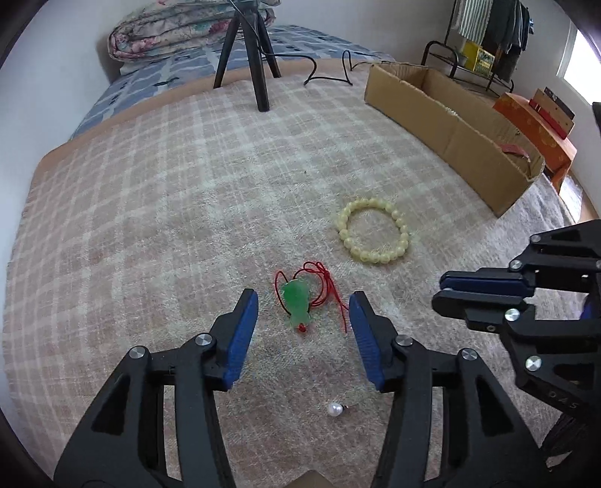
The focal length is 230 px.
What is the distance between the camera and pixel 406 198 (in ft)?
0.634

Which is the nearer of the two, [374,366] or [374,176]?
[374,366]

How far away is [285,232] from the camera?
170 millimetres

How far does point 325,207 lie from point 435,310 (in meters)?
0.113

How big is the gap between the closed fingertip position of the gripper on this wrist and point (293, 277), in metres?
0.024

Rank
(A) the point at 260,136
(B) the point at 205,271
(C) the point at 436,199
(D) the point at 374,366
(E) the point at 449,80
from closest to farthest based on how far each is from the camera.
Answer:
(D) the point at 374,366 < (B) the point at 205,271 < (C) the point at 436,199 < (A) the point at 260,136 < (E) the point at 449,80

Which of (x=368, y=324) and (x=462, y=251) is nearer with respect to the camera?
(x=368, y=324)

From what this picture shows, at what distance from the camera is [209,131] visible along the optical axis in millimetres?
243

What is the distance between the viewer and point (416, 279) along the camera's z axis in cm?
15.4

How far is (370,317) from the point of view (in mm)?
92

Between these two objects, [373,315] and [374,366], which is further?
[373,315]

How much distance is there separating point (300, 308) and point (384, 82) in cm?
28.5

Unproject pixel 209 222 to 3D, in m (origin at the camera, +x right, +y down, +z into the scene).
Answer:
(-0.073, -0.011, 0.173)

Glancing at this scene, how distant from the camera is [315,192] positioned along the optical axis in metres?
0.192

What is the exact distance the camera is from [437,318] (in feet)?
0.452

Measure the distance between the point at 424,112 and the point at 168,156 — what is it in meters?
0.298

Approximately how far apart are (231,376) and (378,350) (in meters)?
0.053

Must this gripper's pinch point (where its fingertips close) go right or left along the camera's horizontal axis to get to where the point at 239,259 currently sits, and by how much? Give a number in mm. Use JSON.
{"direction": "left", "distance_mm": 44}

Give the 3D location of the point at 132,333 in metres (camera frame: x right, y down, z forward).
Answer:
(-0.121, 0.069, 0.122)

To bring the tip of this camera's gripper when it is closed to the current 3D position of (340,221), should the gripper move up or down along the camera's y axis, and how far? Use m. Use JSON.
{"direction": "up", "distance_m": 0.046}

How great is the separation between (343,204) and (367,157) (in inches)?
2.87

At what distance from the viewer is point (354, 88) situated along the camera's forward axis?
323 millimetres

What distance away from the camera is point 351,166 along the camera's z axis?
0.698 feet

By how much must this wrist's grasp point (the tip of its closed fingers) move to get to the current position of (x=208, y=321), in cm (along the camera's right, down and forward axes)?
(-6.0, 2.0, 0.3)

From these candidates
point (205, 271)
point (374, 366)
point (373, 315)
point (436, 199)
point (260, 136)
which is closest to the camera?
point (374, 366)

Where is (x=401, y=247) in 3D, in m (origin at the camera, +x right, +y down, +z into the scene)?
(0.075, 0.008, 0.162)

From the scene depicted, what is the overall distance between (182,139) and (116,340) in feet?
0.747
